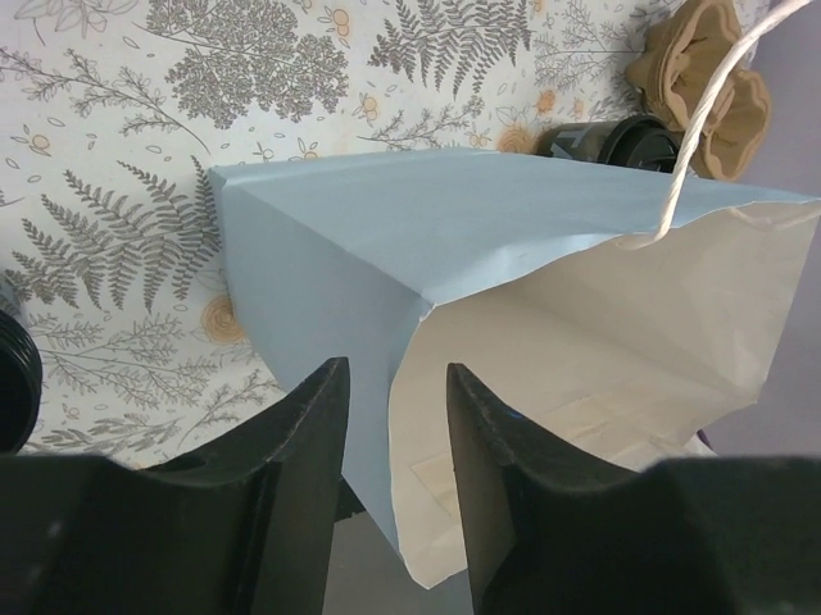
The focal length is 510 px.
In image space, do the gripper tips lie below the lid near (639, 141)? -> yes
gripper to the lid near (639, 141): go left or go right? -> right
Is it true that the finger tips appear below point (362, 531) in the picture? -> no
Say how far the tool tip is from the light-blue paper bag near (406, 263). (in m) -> roughly 0.036 m
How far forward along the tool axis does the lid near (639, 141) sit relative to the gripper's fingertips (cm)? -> roughly 27.1 cm
